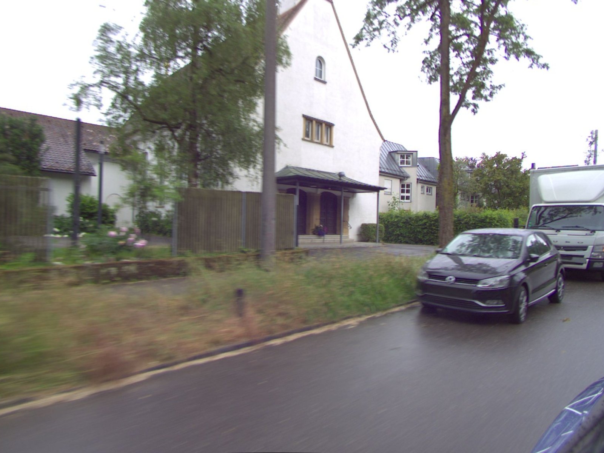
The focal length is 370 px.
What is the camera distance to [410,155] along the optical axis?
37.3 meters

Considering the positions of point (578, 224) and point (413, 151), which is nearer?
point (578, 224)

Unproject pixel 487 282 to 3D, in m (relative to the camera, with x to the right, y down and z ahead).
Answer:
(2.84, 0.82, 5.99)

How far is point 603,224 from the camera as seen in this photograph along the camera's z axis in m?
11.6

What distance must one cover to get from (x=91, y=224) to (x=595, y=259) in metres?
18.6

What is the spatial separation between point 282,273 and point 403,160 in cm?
3407

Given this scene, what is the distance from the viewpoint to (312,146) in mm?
20016

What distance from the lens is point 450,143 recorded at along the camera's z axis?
427 inches

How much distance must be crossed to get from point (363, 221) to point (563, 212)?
462 inches

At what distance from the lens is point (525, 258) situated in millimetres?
6495

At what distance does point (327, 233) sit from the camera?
2166 cm

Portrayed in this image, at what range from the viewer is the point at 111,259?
7.86 meters

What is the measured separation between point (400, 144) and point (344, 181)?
22698mm

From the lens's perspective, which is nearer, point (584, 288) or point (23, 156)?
point (584, 288)

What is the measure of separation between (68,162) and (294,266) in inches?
683

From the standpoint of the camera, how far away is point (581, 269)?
1146 cm

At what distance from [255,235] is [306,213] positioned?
1007 cm

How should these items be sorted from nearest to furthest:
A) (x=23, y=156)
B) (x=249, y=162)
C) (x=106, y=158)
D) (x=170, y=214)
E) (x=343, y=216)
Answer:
(x=106, y=158), (x=170, y=214), (x=249, y=162), (x=23, y=156), (x=343, y=216)

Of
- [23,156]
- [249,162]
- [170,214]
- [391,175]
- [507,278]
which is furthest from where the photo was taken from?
[391,175]

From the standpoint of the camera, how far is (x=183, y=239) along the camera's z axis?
29.3 feet

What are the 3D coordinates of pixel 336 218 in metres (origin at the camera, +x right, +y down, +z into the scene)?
(2.00, -0.48, 22.14)

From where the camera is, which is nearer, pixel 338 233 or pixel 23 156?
pixel 23 156

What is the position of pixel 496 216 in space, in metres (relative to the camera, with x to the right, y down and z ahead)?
(11.05, -0.58, 22.27)
